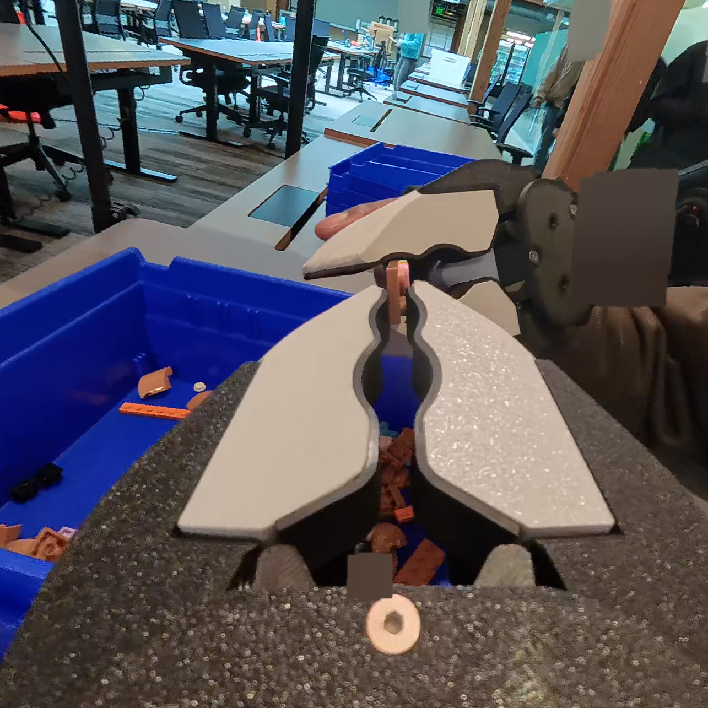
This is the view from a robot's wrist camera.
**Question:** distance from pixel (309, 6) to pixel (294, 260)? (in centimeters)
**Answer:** Around 103.3 centimeters, point to point.

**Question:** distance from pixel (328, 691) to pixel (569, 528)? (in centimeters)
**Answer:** Around 3.8 centimeters, point to point.

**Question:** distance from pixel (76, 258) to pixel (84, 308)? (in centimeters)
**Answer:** Around 30.4 centimeters, point to point.

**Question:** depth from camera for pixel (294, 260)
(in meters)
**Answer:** It's roughly 0.647 meters from the lens.

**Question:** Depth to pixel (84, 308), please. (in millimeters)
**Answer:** 305 millimeters from the camera.

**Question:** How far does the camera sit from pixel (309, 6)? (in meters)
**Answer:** Close to 1.216 meters.

